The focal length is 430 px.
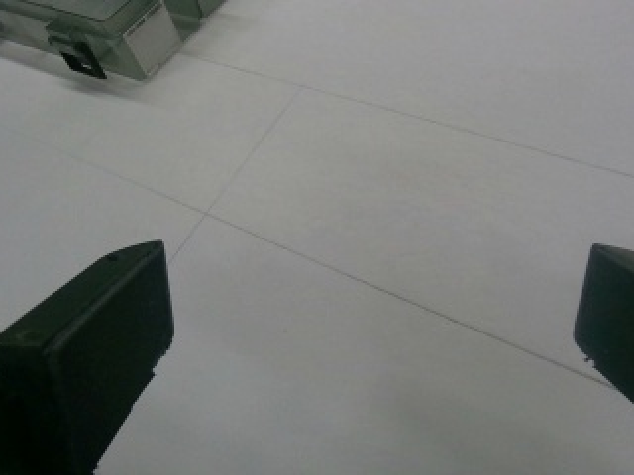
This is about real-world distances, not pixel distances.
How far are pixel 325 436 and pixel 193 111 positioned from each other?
7.30 inches

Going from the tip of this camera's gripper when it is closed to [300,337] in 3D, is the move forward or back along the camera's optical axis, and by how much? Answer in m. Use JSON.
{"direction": "forward", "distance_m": 0.059}

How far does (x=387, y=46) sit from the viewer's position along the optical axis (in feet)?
0.81

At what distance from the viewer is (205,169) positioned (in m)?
0.22

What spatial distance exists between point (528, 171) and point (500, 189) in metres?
0.02

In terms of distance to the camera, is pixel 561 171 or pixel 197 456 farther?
pixel 561 171

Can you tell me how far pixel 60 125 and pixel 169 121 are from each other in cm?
7.0

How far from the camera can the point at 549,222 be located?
177mm

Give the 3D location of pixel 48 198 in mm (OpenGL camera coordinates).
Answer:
(-142, 20, -231)

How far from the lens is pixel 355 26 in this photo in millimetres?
262

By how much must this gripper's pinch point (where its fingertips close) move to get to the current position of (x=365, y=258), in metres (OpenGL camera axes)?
(0.008, -0.002, -0.071)

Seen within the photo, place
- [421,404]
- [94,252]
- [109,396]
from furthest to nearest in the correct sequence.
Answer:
1. [94,252]
2. [421,404]
3. [109,396]

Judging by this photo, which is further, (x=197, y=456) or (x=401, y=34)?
(x=401, y=34)

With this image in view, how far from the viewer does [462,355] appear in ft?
0.52

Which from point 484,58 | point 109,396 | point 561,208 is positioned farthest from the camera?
point 484,58

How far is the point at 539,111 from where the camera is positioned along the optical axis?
0.21 metres

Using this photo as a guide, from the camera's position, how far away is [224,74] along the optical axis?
0.847ft

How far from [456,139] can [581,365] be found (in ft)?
0.37

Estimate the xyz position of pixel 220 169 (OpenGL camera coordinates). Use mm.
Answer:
(-49, 35, -221)

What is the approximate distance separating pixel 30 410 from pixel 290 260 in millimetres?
132

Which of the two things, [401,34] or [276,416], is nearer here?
[276,416]

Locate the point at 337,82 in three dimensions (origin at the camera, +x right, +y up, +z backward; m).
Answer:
(0.012, 0.087, -0.239)

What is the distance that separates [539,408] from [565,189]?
9.5 centimetres

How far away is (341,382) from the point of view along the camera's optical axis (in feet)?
0.52

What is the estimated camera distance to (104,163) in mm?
238

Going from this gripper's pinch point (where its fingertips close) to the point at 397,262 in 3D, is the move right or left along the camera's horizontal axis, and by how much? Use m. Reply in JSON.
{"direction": "right", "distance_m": 0.021}

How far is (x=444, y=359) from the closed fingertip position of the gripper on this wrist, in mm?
69
